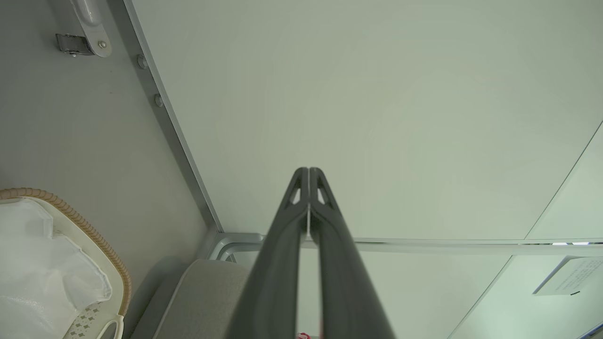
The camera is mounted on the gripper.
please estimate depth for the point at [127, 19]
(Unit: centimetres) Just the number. 56.3
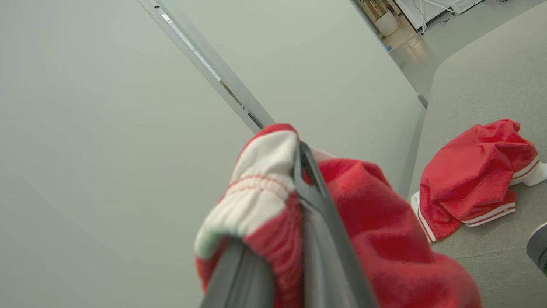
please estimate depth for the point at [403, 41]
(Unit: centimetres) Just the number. 403.7
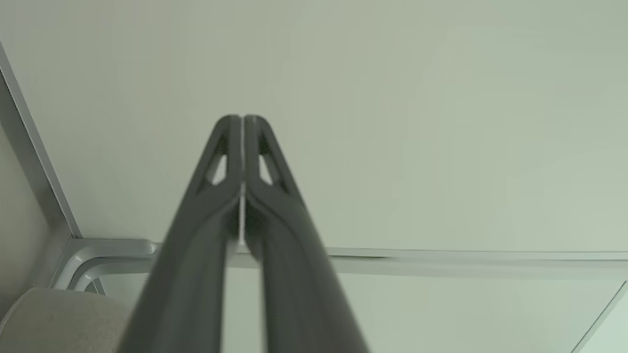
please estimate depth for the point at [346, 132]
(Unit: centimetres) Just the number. 71.4
